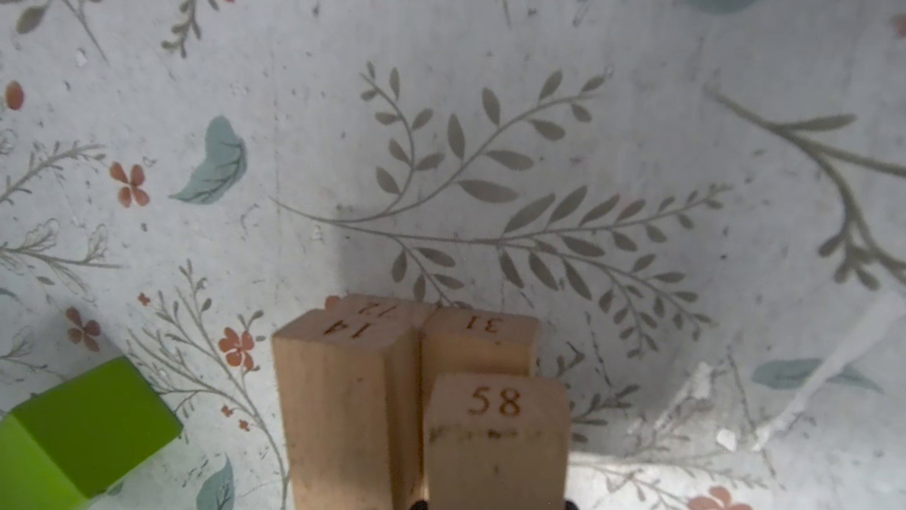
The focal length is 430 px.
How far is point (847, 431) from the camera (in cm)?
9.3
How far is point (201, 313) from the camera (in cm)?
12.4
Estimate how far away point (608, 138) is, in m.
0.087
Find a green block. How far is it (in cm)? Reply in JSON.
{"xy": [74, 437], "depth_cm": 11.7}
